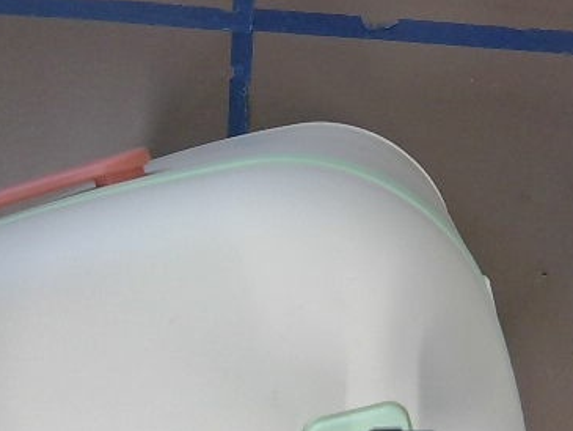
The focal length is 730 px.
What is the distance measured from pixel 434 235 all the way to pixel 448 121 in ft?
0.529

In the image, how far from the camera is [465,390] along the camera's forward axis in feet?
0.569

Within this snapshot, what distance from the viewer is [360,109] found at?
0.336 m

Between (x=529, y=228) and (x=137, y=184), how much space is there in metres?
0.212

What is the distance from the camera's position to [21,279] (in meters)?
0.179

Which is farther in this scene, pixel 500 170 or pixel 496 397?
pixel 500 170

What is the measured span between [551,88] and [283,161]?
185 millimetres

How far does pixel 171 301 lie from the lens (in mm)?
173

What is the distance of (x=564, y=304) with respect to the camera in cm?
34.4

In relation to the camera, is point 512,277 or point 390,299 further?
point 512,277

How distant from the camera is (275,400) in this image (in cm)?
17.2

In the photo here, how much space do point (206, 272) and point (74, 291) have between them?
0.032m

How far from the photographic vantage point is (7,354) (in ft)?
0.587

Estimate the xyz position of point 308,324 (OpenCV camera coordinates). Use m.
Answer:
(0.005, 0.025, 0.169)

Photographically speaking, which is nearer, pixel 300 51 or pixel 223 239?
pixel 223 239

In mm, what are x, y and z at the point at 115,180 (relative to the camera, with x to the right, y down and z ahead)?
(-50, -11, 221)

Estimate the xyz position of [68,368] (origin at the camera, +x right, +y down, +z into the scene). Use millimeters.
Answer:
(-51, 36, 178)

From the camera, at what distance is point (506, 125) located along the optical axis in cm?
32.8

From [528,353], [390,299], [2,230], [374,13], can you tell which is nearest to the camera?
[390,299]

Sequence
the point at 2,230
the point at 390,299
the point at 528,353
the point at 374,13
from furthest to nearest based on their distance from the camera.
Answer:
the point at 528,353 → the point at 374,13 → the point at 2,230 → the point at 390,299

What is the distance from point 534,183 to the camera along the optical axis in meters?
0.332

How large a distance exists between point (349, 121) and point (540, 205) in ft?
0.324

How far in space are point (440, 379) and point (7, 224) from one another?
116 mm
